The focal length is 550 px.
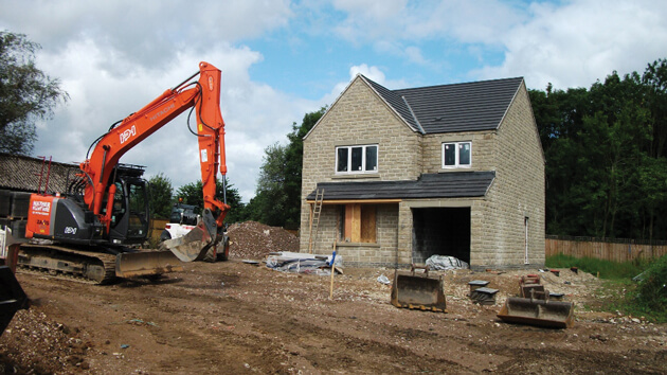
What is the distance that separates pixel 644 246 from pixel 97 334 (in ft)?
104

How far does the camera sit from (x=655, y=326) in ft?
40.3

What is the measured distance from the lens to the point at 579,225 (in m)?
44.9

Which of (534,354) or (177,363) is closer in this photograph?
(177,363)

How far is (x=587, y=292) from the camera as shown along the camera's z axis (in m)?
19.1

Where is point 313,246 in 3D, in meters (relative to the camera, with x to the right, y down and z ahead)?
(-0.86, 2.59, 24.30)

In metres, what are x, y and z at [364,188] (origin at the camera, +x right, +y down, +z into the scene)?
(1.34, 0.02, 23.61)

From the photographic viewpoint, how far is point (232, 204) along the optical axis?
67375 millimetres

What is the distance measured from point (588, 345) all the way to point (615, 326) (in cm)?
280

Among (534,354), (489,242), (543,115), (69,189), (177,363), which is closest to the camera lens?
(177,363)

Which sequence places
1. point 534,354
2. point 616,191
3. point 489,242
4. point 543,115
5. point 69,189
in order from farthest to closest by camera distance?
1. point 543,115
2. point 616,191
3. point 489,242
4. point 69,189
5. point 534,354

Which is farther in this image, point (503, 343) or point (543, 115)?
point (543, 115)

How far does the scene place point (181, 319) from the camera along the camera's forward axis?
408 inches

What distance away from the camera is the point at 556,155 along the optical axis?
4741cm

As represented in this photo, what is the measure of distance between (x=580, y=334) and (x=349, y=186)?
14061mm

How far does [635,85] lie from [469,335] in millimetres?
43036

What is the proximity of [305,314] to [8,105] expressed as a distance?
32.2 metres

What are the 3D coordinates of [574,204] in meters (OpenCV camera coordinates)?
(19.64, 1.42, 44.91)

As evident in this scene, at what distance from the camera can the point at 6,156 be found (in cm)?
3641

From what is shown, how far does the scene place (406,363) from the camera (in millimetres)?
8023

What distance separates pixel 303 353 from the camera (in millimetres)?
8312

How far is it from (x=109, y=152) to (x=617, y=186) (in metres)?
37.9
